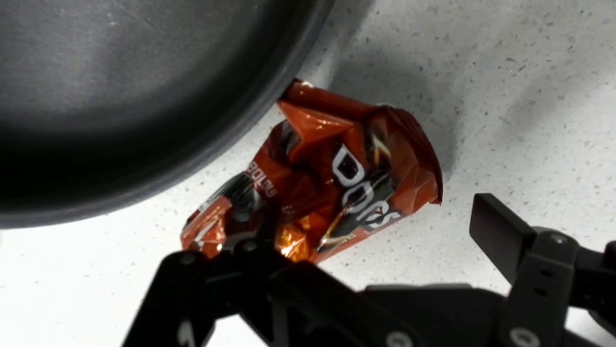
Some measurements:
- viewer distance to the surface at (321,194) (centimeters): 15.3
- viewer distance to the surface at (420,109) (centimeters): 19.4
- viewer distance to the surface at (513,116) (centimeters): 20.0
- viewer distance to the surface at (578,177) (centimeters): 22.0
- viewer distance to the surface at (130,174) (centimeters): 14.0
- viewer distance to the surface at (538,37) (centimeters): 18.3
